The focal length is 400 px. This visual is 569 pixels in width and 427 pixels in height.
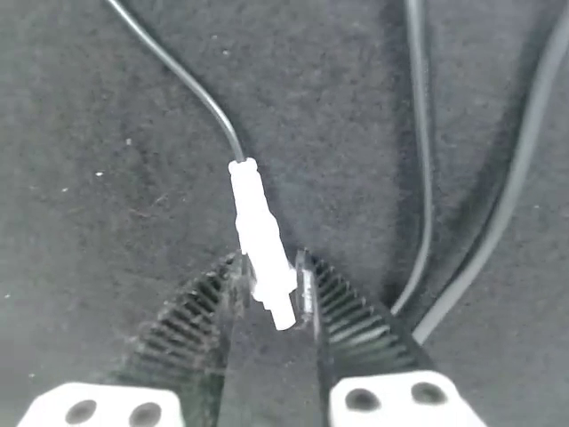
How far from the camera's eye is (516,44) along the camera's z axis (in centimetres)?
9.4

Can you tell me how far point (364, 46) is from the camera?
98 mm

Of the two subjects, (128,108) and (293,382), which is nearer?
(128,108)

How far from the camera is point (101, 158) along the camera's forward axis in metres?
0.125

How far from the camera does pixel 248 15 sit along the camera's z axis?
0.099 m

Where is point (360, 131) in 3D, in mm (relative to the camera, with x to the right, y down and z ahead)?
(18, -22, 109)

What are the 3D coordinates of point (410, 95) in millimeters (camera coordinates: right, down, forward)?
(29, -30, 102)

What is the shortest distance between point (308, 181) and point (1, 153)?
100mm

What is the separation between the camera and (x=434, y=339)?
14.1 cm

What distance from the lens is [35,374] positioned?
7.42 inches

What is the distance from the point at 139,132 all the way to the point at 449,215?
94mm

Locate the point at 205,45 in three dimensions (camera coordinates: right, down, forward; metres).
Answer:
(-0.023, -0.043, 0.104)

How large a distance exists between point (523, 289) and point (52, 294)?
0.171 m

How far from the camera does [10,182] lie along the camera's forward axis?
0.135m

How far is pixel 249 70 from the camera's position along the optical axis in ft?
0.345

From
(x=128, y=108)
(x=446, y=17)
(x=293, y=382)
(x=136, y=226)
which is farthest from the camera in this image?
(x=293, y=382)

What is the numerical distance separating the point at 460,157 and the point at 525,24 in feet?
0.111

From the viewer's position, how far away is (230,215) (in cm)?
12.8

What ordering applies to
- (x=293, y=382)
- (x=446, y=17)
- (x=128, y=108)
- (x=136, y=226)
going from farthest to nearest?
(x=293, y=382), (x=136, y=226), (x=128, y=108), (x=446, y=17)

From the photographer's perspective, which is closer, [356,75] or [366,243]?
[356,75]

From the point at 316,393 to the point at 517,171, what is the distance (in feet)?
0.373

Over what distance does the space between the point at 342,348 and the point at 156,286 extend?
84 mm

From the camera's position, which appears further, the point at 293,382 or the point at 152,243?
the point at 293,382
